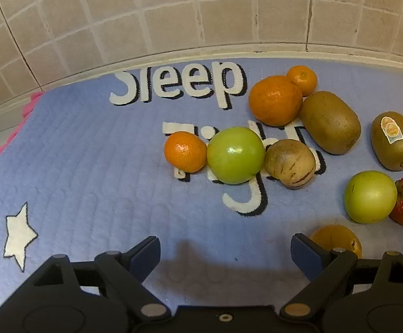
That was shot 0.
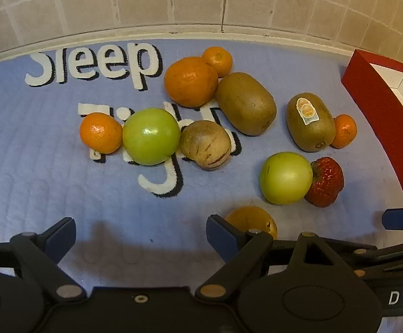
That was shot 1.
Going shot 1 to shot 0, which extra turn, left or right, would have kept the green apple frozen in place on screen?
Right.
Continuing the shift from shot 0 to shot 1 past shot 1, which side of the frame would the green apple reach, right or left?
Left.
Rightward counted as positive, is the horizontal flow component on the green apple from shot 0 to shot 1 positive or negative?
Negative.
